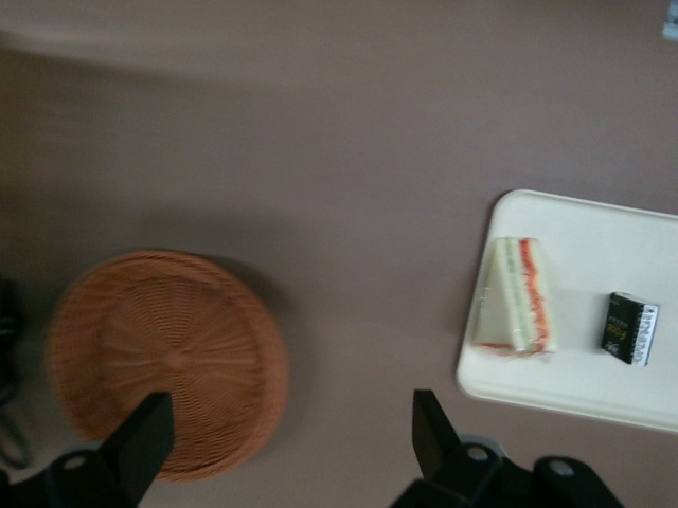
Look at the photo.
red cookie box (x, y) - not visible
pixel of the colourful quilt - not in this picture
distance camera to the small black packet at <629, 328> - 46 centimetres
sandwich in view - yes
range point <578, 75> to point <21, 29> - 67 centimetres
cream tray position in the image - <593, 370>
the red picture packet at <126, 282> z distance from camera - not visible
